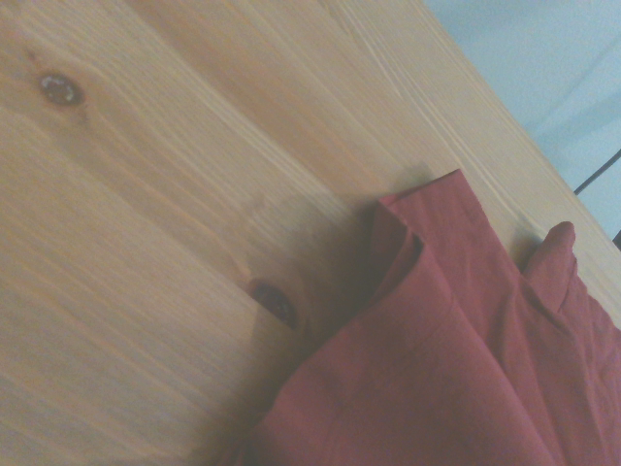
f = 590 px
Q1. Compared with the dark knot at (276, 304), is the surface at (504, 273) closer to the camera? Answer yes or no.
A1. no

